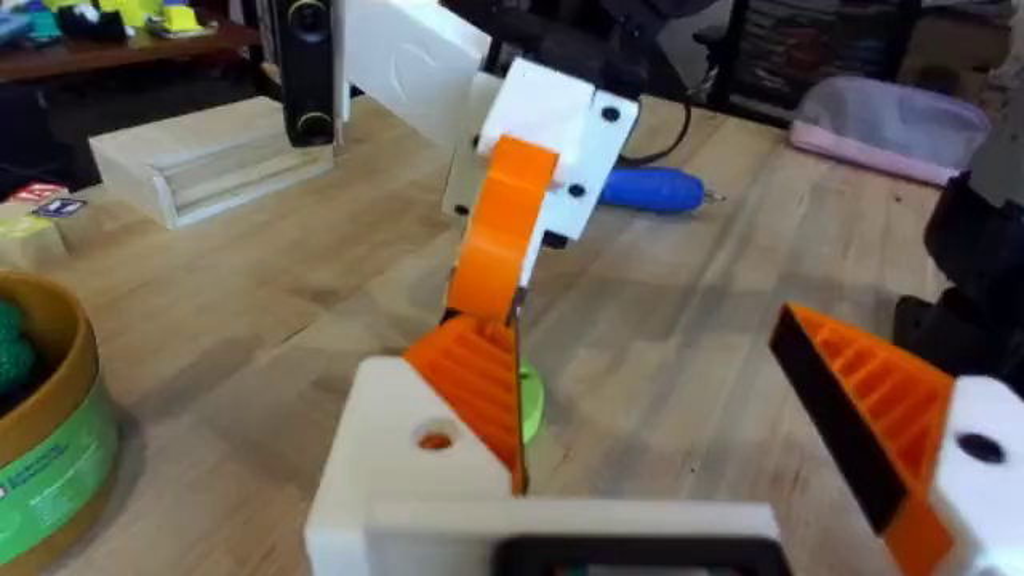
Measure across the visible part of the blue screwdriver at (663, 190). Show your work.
True size ≈ 4.6 cm
Edge pixels: (660, 213), (666, 169)
Size in pixels = √((666 - 660)² + (213 - 169)²) = 44 px
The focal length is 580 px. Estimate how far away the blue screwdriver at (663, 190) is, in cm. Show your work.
Distance = focal length · true size / size in pixels = 580 · 4.6 / 44 = 60.6 cm
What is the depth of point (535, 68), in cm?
21.8
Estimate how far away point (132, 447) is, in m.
0.342
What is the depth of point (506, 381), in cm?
13.0
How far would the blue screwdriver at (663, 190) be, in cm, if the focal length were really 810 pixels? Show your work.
Distance = focal length · true size / size in pixels = 810 · 4.6 / 44 = 84.7 cm
